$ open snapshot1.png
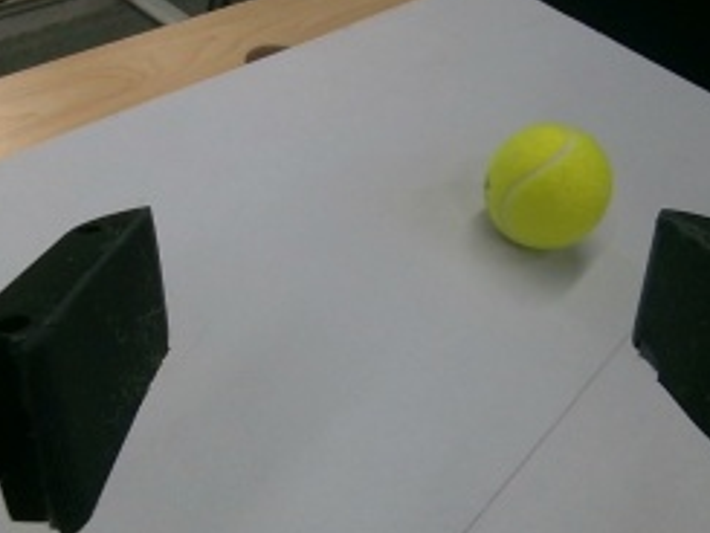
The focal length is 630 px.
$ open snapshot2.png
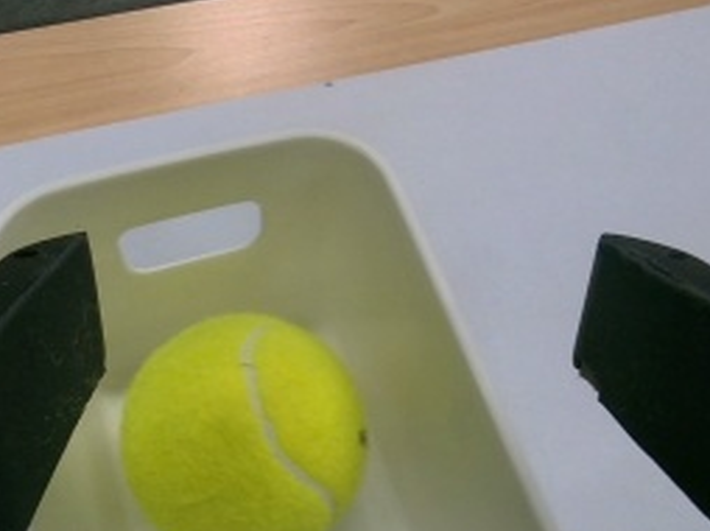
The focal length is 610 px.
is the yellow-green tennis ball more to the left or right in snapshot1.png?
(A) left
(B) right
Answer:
(B)
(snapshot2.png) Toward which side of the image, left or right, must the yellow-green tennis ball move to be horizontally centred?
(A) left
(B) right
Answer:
(B)
